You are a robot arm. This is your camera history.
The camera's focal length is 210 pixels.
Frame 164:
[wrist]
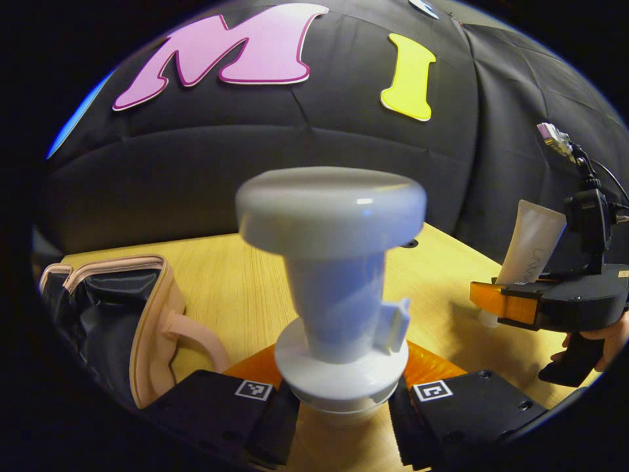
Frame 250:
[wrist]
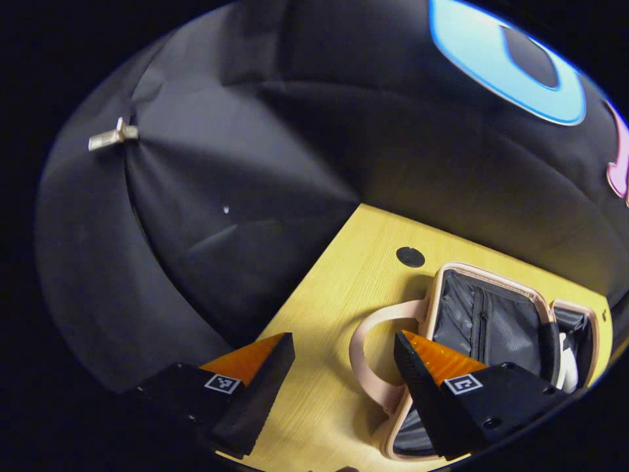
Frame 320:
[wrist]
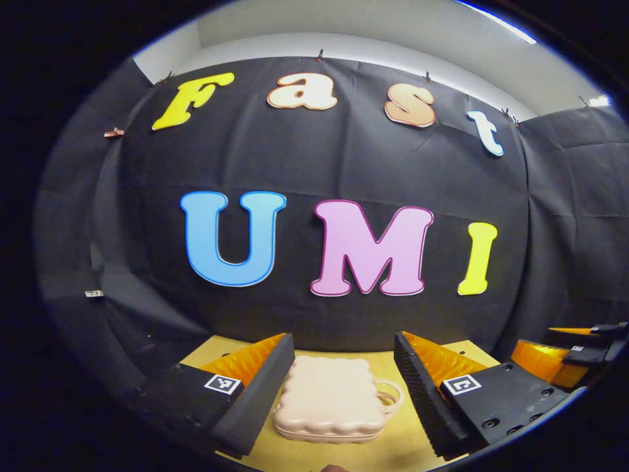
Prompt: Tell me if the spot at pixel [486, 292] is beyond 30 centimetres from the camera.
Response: Yes

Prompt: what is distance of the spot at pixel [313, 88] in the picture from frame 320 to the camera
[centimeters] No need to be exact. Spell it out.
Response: Fifty-eight centimetres

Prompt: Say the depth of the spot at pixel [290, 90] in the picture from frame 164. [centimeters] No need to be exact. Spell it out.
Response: Twenty-seven centimetres

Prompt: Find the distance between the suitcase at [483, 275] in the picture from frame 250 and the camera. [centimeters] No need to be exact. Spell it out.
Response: Twenty-two centimetres

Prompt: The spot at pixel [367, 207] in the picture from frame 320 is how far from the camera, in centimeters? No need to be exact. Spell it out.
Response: Sixty-two centimetres

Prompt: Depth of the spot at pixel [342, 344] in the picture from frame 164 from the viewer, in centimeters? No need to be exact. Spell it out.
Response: Seven centimetres

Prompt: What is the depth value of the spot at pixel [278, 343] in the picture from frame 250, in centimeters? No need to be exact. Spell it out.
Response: Twelve centimetres

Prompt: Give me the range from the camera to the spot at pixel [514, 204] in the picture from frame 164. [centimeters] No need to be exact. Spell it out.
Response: Forty-three centimetres

